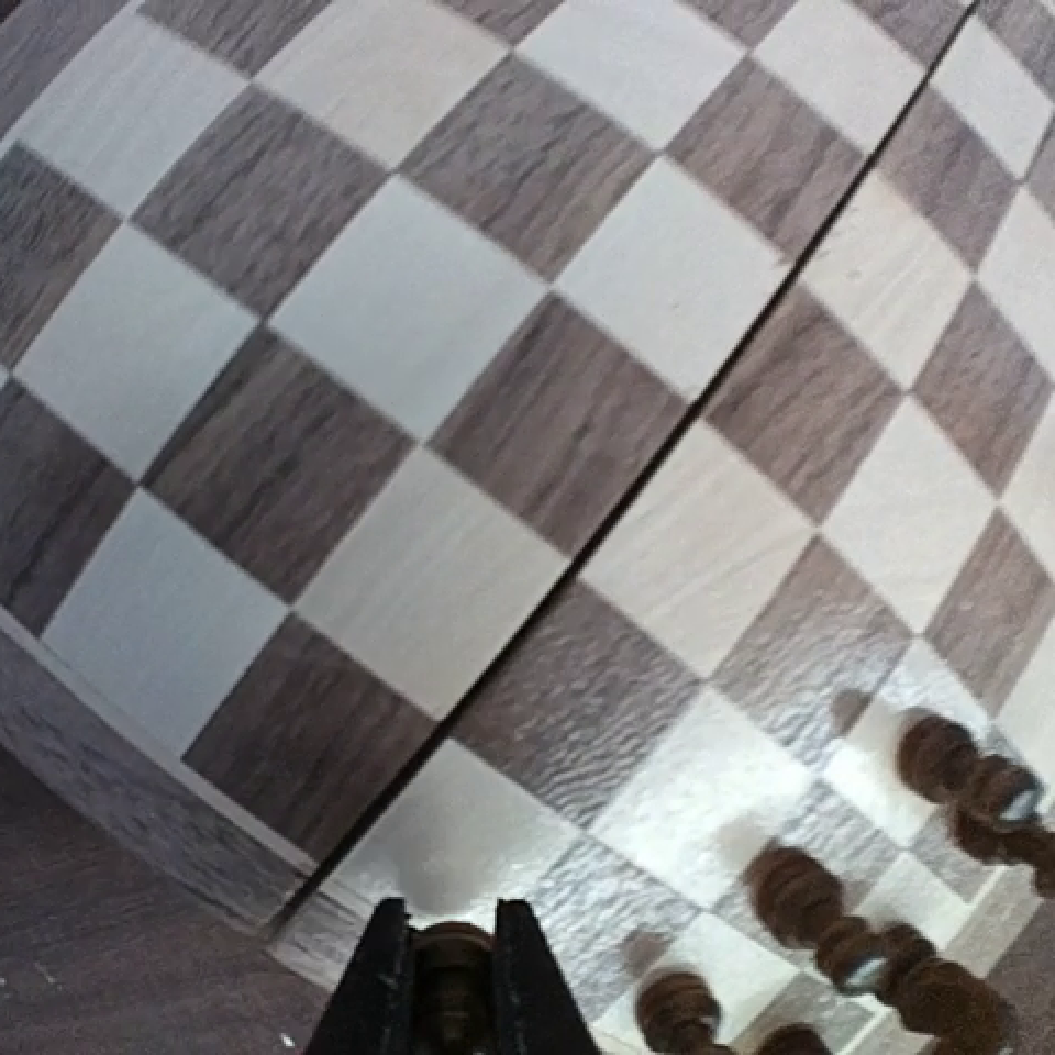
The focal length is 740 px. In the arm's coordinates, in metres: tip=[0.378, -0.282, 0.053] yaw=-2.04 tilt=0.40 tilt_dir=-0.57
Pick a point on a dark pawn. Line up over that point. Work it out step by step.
Dark pawn: at (801, 911)
Spot straight below the gripper: (454, 932)
Error right in the image ≈ 0.059 m
Error up in the image ≈ -0.007 m (as if seen from straight overhead; perspective puts the point's pixel above the landing spot)
Image right, in the arm's axes = (cos(yaw), sin(yaw)) = (cos(-2.04), sin(-2.04)) = (-0.452, -0.892)
Image up, in the arm's axes = (-sin(yaw), cos(yaw)) = (0.892, -0.452)
Move = error right * image right + error up * image up = 0.059 * (-0.452, -0.892) + (-0.007) * (0.892, -0.452) = (-0.033, -0.049) m
New position = tip + move = (0.378, -0.282) + (-0.033, -0.049) = (0.345, -0.331) m
Distance to move = sqrt((-0.033)^2 + (-0.049)^2) = 0.059 m
Lined up before the move (within 0.02 m)? 0.059 >= 0.02, so no
